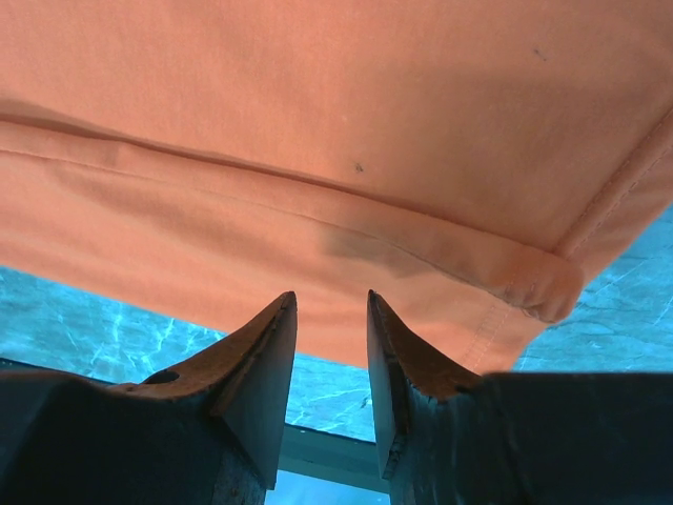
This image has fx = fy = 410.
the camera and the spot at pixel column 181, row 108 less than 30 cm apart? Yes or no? yes
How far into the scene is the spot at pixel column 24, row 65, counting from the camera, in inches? 5.2 in
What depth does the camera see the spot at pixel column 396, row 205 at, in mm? 142 mm
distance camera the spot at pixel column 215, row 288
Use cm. 20.6 cm
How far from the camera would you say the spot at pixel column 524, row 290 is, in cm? 14.0 cm
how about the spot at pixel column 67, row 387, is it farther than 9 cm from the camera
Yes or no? no
